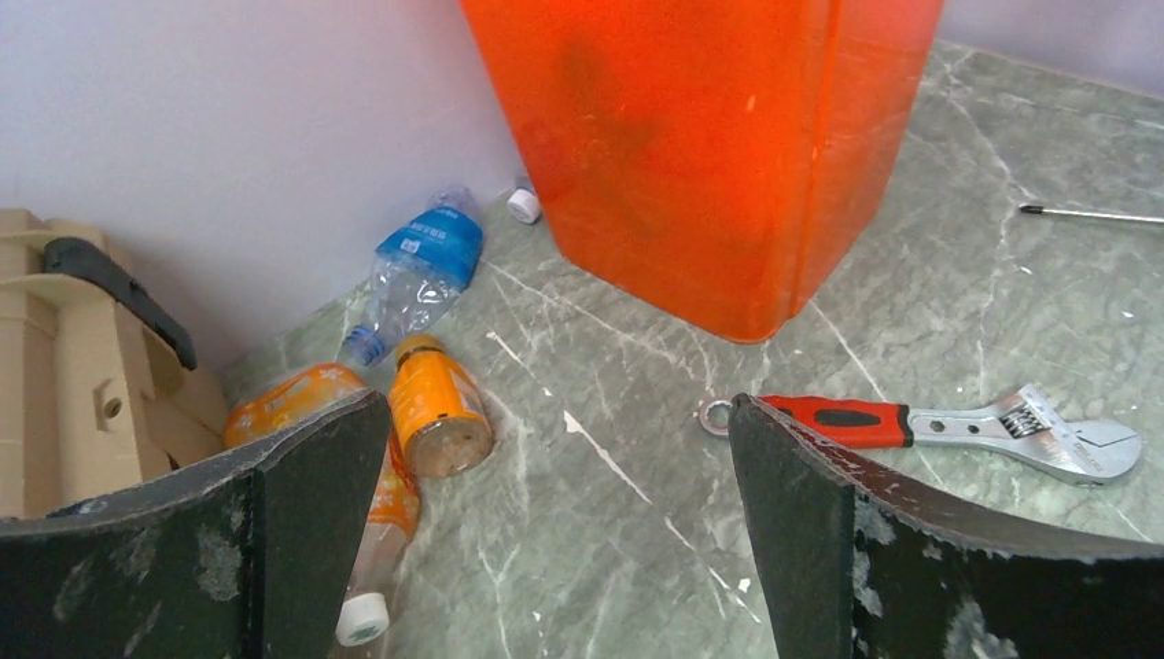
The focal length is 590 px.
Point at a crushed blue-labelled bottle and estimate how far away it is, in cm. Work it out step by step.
Location: (430, 253)
Endpoints: (343, 342), (478, 217)
Size in pixels = √((478 - 343)² + (342 - 217)²) = 184 px
Physical size ≈ 17.3 cm
Depth = focal length × physical size / size in pixels = 590 × 17.3 / 184 = 55.5 cm
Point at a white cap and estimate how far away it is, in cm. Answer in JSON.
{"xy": [361, 625], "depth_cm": 34.2}
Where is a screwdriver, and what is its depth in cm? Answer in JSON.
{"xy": [1032, 209], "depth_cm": 48.2}
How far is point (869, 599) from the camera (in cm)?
7.8
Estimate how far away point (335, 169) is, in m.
0.533
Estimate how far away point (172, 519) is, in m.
0.071
